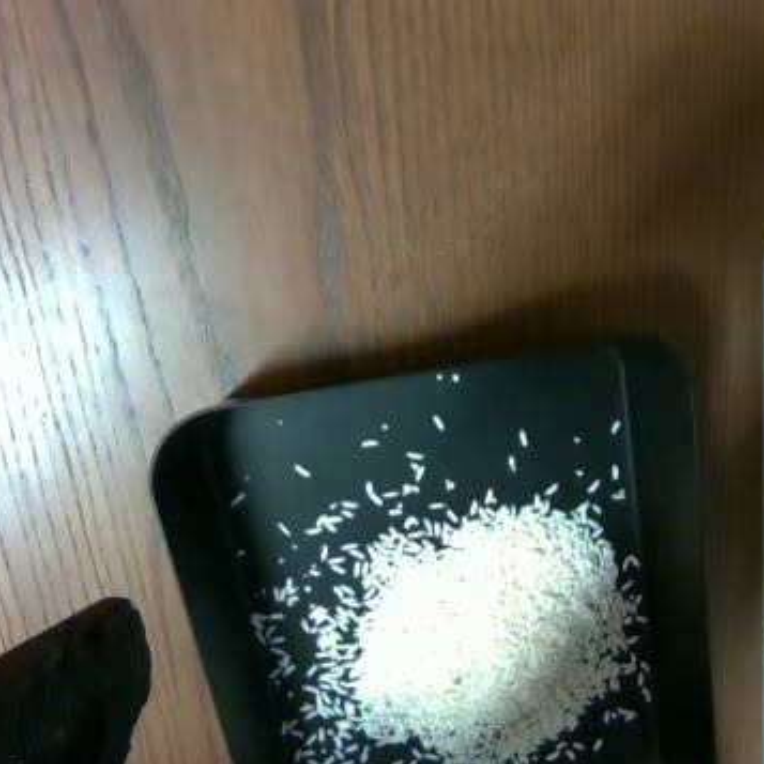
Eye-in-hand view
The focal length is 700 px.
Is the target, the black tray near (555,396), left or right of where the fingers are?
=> right
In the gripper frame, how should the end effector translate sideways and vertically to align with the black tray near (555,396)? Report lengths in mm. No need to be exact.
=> 39mm right; 55mm down
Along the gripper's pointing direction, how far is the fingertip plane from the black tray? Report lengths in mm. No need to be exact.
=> 179mm
